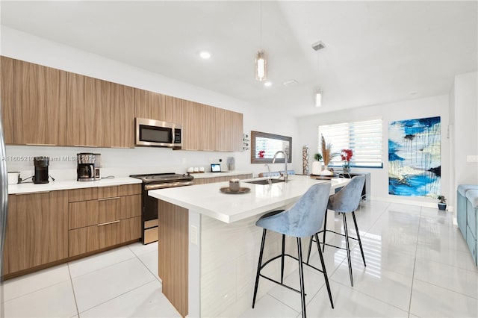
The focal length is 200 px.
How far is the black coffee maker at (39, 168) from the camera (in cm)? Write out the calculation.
Opposite edges: (41, 156), (40, 183)
Actual size ≈ 31.6 cm
Size in the image = √((41 - 40)² + (183 - 156)²) = 27 px
Distance from the camera = focal length · actual size / size in the image = 200 · 31.6 / 27 = 234.1 cm
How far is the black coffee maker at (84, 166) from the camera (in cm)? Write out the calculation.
Opposite edges: (86, 152), (86, 180)
Actual size ≈ 36.1 cm
Size in the image = 180 - 152 = 28 px
Distance from the camera = focal length · actual size / size in the image = 200 · 36.1 / 28 = 257.9 cm
